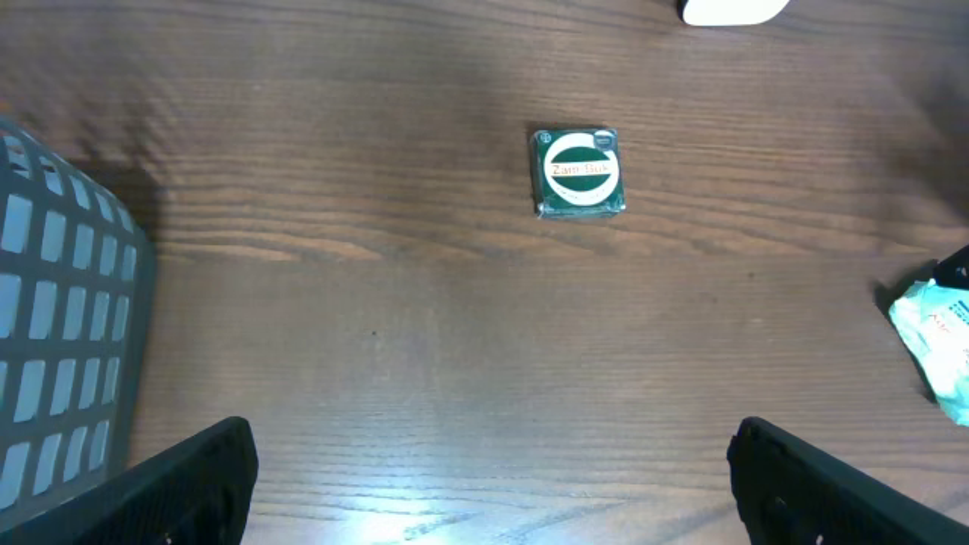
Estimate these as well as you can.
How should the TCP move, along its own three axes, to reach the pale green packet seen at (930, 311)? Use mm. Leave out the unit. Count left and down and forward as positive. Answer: [-332, 114, 246]
